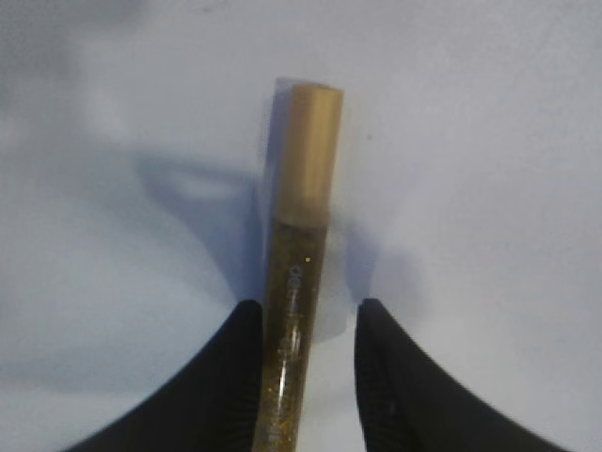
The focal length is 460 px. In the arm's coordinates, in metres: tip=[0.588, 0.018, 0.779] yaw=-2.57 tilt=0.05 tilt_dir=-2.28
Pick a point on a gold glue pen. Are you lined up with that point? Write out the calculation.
Gold glue pen: pixel (299, 283)
Where the gripper would land: (311, 347)
Offset right in the picture ≈ -0.003 m
Offset up in the picture ≈ 0.017 m
Picture right, in the arm's axes = (cos(yaw), sin(yaw)) = (cos(-2.57), sin(-2.57)) = (-0.841, -0.541)
Picture up, in the arm's axes = (-sin(yaw), cos(yaw)) = (0.541, -0.841)
Move = offset right × picture right + offset up × picture up = -0.003 × (-0.841, -0.541) + 0.017 × (0.541, -0.841) = (0.012, -0.013) m
New position = tip + move = (0.588, 0.018) + (0.012, -0.013) = (0.600, 0.005) m
Distance to move = √(0.012² + (-0.013)²) = 0.018 m
Lined up (within 0.02 m)? 0.018 < 0.02, so yes
